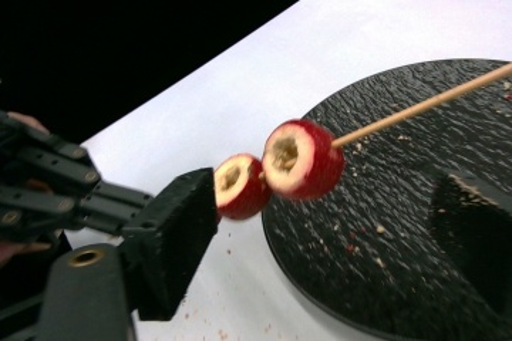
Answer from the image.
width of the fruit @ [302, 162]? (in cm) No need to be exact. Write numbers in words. three centimetres
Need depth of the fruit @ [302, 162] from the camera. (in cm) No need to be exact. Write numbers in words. twelve centimetres
